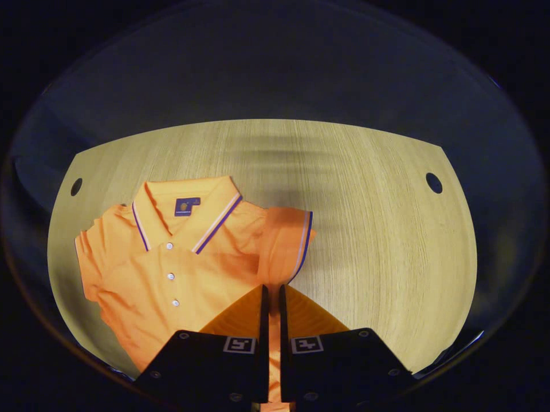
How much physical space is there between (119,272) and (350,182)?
40.3cm

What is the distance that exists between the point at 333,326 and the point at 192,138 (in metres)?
0.375

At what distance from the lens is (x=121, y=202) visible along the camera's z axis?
0.814ft

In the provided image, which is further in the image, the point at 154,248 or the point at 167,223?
the point at 167,223

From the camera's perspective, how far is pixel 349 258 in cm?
22.2

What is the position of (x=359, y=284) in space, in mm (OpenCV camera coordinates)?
(113, 116, 205)

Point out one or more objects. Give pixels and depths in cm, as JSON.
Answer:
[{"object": "counter", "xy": [388, 240], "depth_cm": 23.2}, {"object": "sleeve", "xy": [286, 240], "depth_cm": 14.2}, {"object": "orange shirt", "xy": [171, 274], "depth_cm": 20.4}]

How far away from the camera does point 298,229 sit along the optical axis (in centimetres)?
14.4

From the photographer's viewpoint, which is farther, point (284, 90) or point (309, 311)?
point (284, 90)

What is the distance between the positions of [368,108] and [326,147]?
0.408 ft

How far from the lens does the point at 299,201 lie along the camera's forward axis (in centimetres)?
25.8

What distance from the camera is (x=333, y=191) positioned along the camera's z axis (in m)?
0.266

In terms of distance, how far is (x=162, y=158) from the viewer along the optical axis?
29.0cm

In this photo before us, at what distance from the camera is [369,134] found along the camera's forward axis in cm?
32.5

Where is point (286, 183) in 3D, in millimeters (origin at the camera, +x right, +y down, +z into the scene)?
(17, -37, 271)

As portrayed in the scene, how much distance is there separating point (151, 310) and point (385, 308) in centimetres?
33.4

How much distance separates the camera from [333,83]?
217mm

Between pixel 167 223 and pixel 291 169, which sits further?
pixel 291 169
